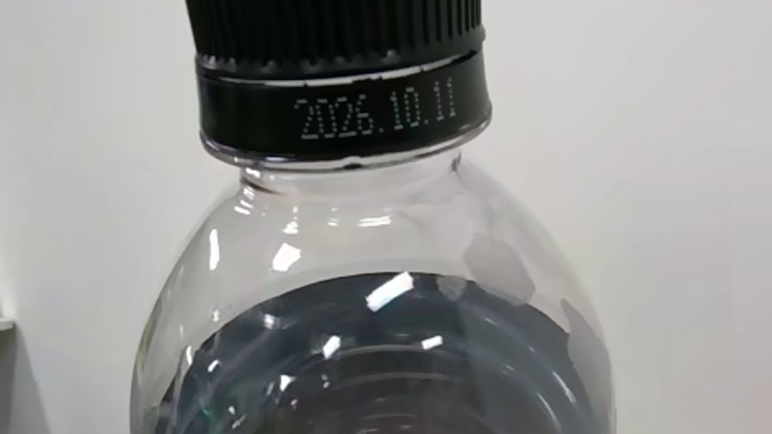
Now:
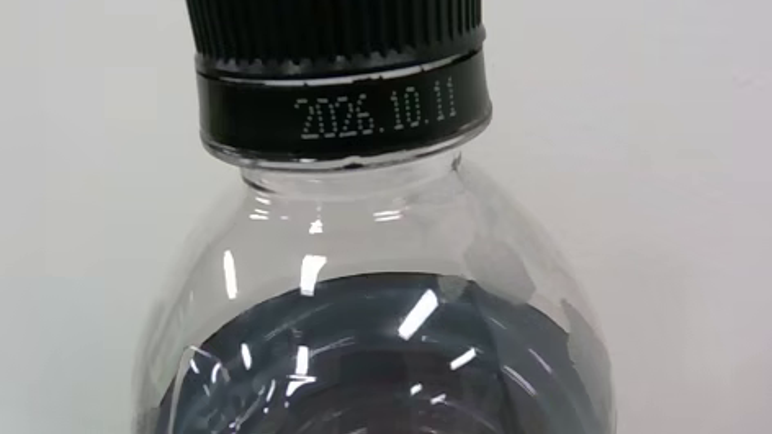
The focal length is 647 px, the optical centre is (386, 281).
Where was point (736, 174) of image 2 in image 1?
out of view
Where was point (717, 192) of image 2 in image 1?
out of view
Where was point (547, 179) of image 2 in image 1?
out of view
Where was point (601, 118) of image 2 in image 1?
out of view
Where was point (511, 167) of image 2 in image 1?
out of view
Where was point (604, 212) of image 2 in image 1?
out of view
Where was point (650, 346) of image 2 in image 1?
out of view
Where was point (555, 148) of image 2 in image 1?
out of view
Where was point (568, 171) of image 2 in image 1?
out of view
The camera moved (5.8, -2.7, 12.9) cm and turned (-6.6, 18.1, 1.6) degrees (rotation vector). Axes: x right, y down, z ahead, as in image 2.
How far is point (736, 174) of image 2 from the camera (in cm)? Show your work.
In image 1: out of view, so can't triangulate
Estimated depth ≈ 27.2 cm
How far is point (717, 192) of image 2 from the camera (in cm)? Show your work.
In image 1: out of view, so can't triangulate
Estimated depth ≈ 27.7 cm
